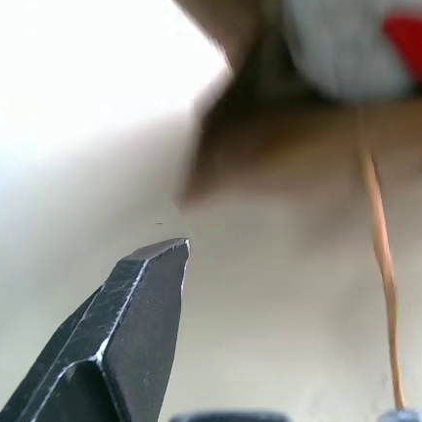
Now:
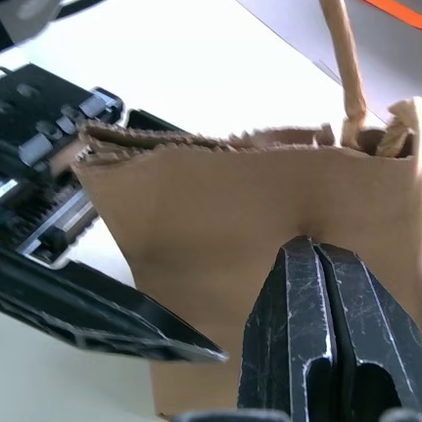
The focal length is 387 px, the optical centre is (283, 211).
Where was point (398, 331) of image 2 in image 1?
on the gripper
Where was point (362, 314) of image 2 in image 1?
on the gripper
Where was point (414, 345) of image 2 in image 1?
on the gripper
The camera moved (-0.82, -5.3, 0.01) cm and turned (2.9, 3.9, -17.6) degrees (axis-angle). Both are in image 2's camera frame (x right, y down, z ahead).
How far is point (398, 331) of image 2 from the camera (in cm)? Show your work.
In image 1: it moves with the camera, so can't triangulate
Depth by eye ≈ 6.2 cm
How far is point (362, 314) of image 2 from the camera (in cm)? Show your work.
In image 1: it moves with the camera, so can't triangulate
Depth by eye ≈ 6.4 cm
